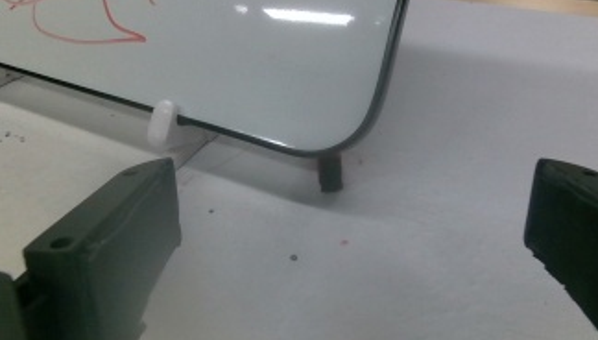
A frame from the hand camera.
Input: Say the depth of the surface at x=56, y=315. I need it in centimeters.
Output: 6 cm
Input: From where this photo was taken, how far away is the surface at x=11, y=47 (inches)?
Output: 10 in
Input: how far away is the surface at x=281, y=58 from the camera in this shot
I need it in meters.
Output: 0.17 m
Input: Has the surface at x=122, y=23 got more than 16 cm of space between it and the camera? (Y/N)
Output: Y
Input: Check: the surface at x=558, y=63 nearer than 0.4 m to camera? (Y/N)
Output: Y
